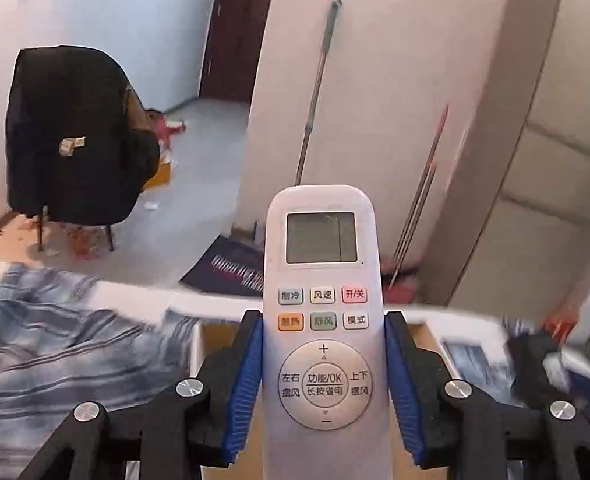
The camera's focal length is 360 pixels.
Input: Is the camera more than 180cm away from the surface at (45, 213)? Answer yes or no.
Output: No.
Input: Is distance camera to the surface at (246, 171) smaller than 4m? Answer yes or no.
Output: Yes.
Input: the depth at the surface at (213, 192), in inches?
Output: About 87.6in.
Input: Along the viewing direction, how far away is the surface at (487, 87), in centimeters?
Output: About 122.5cm.
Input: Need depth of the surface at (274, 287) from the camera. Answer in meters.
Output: About 0.120m.
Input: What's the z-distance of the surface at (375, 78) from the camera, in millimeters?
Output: About 1331mm.
